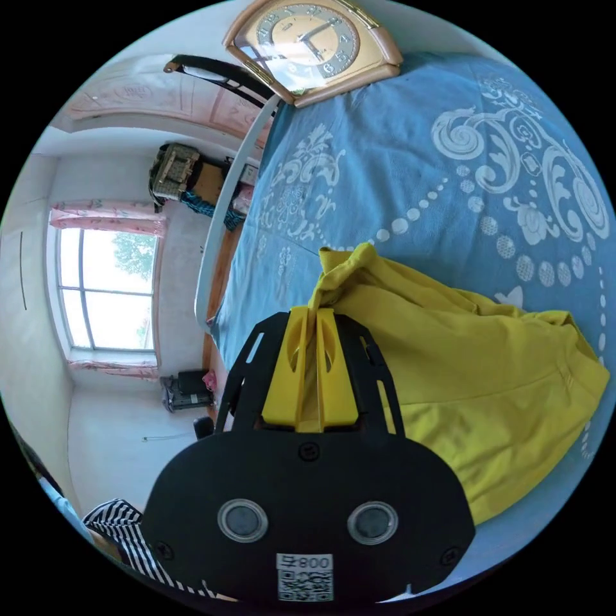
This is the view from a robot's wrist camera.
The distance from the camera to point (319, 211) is 30.0 centimeters.
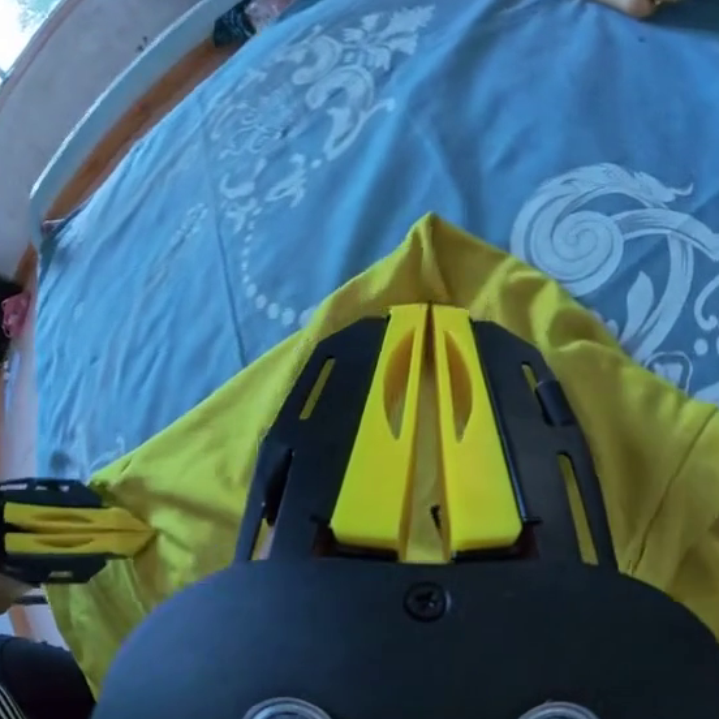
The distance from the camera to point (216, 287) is 32.5 centimeters.
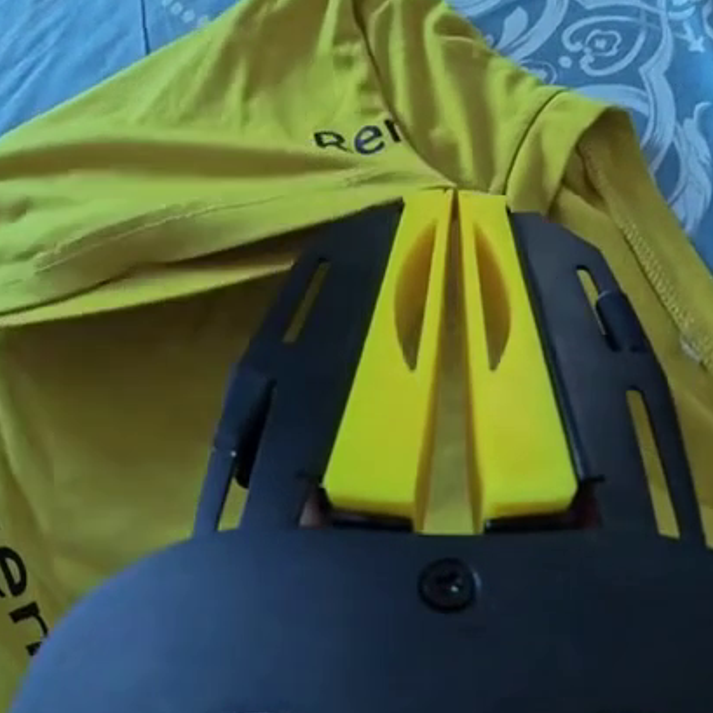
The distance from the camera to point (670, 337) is 22.0 centimeters.
